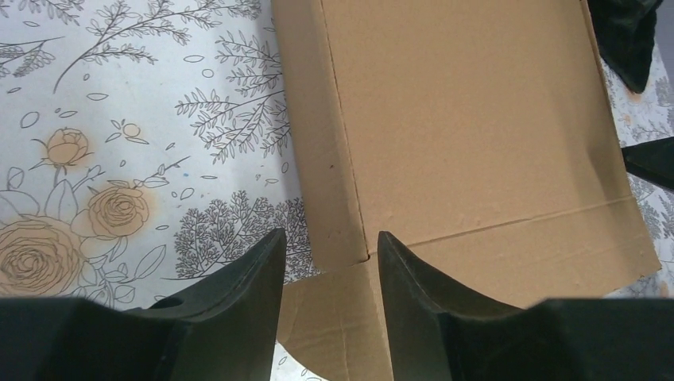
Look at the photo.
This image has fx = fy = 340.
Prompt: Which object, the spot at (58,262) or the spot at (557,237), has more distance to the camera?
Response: spot at (557,237)

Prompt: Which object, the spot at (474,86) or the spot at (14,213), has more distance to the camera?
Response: spot at (474,86)

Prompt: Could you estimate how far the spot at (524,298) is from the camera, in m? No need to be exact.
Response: 0.19

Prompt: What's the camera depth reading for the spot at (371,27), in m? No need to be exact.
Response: 0.18

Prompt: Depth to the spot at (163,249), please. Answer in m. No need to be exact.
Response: 0.18

